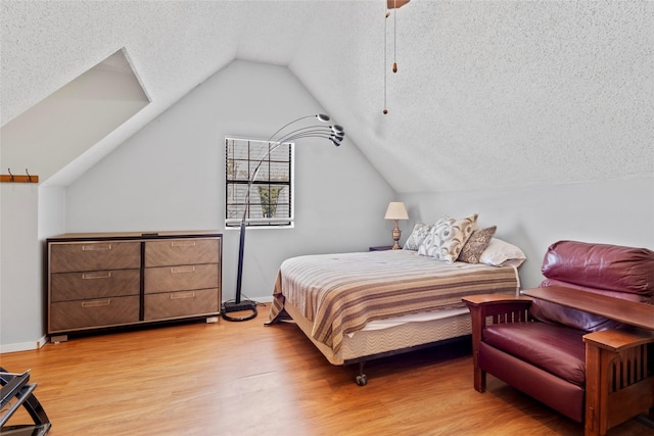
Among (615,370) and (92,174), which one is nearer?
(615,370)

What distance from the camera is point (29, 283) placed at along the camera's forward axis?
274cm

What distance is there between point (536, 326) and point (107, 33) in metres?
3.23

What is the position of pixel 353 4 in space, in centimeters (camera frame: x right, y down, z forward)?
(23, -187, 283)

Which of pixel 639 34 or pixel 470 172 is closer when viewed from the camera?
pixel 639 34

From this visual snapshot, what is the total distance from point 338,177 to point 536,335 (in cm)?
314

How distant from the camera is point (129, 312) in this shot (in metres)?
3.10

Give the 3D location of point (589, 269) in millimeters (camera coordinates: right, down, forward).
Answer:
(1693, 330, 2086)

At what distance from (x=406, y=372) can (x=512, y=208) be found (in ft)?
6.37

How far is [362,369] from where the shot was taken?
224 centimetres

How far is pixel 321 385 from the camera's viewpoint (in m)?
2.21

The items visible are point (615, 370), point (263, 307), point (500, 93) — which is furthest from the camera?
point (263, 307)

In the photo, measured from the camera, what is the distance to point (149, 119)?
11.6 feet

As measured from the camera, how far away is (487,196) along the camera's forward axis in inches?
137

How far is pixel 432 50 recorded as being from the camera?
2.58 metres

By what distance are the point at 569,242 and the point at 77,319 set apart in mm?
4124

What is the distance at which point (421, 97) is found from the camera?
3.04m

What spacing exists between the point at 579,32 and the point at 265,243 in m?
3.54

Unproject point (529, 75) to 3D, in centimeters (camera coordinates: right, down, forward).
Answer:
(140, -98, 222)

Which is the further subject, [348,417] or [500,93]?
[500,93]

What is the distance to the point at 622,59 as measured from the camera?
1.81 metres

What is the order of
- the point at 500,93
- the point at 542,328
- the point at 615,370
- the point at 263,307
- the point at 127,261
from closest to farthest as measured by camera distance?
1. the point at 615,370
2. the point at 542,328
3. the point at 500,93
4. the point at 127,261
5. the point at 263,307

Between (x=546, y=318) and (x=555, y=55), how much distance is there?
1.72 metres
